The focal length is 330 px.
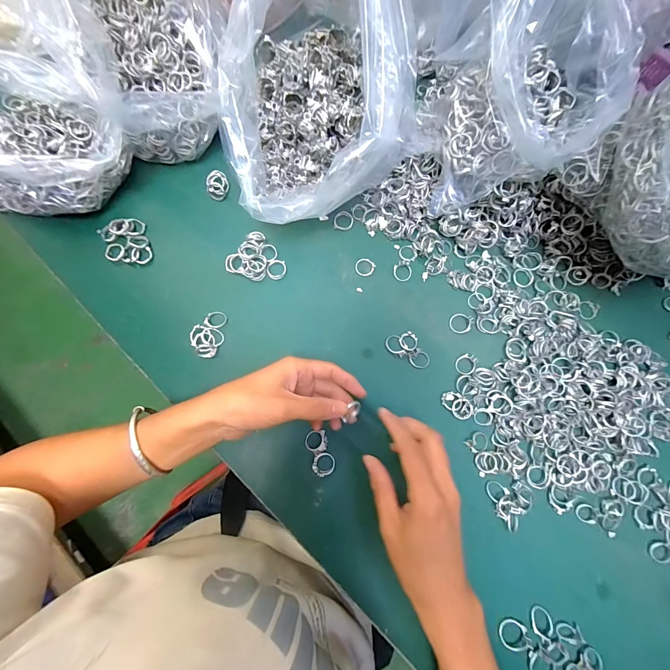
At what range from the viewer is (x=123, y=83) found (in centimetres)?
34.3

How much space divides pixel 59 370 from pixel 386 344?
3.992 ft

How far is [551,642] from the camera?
29.9 cm

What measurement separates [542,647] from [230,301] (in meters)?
0.446

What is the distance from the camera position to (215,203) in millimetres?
388

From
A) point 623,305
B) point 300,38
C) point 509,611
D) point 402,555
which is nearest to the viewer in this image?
point 402,555

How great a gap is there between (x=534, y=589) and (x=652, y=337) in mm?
299

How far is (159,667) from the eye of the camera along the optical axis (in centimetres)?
16.0

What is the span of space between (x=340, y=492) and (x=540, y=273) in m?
0.329

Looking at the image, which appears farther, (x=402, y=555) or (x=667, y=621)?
(x=667, y=621)

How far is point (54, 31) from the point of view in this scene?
26.6 cm

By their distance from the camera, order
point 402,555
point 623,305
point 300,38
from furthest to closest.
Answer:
point 623,305
point 300,38
point 402,555

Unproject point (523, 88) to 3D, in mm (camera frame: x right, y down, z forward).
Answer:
(172, -225, 304)

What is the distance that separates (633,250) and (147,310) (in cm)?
47.3

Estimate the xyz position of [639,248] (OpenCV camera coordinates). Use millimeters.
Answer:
(264, -75, 289)

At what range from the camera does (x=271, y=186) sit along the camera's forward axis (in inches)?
13.75

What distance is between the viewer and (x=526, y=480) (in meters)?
0.332

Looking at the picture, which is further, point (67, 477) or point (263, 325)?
point (263, 325)

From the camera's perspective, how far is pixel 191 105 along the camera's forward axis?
1.172 ft

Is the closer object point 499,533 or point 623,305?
point 499,533

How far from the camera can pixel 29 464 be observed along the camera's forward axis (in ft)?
0.838

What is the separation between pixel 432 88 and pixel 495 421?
1.324 ft

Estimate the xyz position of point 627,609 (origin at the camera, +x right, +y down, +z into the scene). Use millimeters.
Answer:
(278, 261, 314)
